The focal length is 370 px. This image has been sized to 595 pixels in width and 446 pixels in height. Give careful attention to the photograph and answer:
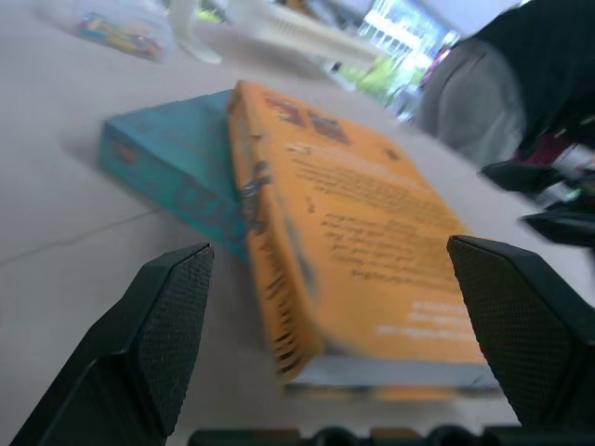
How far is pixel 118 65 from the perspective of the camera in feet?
1.051

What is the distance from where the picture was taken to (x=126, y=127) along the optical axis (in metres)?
0.205

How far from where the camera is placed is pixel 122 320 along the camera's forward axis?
0.212 ft

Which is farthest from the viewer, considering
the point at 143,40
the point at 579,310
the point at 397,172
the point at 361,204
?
the point at 143,40

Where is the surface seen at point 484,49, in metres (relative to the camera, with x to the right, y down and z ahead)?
(0.462, -0.426, 0.889)

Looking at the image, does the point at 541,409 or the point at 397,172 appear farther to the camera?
the point at 397,172

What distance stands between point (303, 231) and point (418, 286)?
6.0 centimetres

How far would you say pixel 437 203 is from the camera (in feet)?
0.858

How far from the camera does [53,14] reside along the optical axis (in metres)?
0.330

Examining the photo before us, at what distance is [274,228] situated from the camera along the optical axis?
15.3cm

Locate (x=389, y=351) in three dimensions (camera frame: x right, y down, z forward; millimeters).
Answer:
(32, 45, 127)

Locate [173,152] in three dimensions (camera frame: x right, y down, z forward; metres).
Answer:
(-0.071, -0.040, 0.210)

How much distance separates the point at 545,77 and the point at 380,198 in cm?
93.9

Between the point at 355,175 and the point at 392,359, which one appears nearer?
the point at 392,359

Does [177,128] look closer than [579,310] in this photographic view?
No

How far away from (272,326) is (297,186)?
75mm

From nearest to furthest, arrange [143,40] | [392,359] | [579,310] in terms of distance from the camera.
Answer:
[579,310] < [392,359] < [143,40]

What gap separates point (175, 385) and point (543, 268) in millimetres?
79

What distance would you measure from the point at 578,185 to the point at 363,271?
24.7 cm

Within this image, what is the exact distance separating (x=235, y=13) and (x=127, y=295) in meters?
0.473

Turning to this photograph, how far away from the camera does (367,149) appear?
0.286m

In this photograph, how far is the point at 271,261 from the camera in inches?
5.79

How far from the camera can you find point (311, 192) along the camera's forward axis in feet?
0.603
